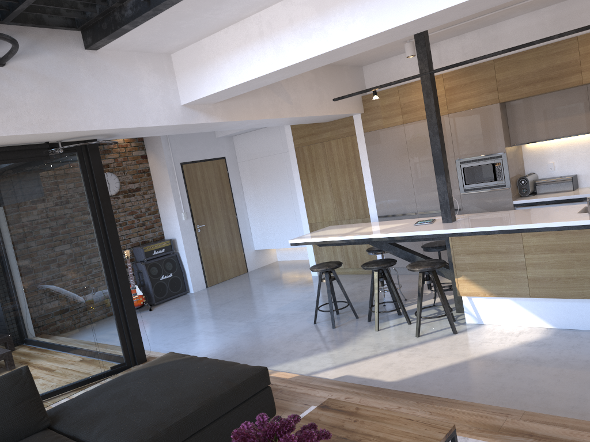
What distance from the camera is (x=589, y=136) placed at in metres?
5.76

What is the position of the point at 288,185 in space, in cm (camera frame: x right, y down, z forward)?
(-11, -74, 866)

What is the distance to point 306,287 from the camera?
24.0ft

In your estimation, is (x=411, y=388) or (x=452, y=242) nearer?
(x=411, y=388)

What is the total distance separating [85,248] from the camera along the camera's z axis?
443 cm

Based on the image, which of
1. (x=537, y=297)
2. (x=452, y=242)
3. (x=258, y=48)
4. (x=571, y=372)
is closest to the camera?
(x=571, y=372)

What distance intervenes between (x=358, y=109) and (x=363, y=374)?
12.6 feet

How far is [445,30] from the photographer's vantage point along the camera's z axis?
5.58 m

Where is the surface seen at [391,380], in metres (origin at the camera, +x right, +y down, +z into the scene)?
(0.72, 1.14, 3.83)

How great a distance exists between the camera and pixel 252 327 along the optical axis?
5832mm

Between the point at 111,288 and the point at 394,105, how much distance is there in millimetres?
4110

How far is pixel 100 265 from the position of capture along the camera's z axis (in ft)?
14.7

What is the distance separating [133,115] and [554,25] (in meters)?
4.38

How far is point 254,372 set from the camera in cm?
302

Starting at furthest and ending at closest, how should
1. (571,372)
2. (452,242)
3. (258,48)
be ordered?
(452,242), (258,48), (571,372)

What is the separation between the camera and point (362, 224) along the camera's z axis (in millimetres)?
5995

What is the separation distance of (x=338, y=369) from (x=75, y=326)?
2269 millimetres

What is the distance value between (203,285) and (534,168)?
5.29 metres

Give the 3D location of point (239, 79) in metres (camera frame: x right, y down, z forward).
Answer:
(-0.44, -1.19, 4.05)

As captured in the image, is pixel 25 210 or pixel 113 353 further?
pixel 113 353

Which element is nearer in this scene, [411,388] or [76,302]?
[411,388]

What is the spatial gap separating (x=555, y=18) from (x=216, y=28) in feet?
12.0

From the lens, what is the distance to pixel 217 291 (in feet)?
26.7
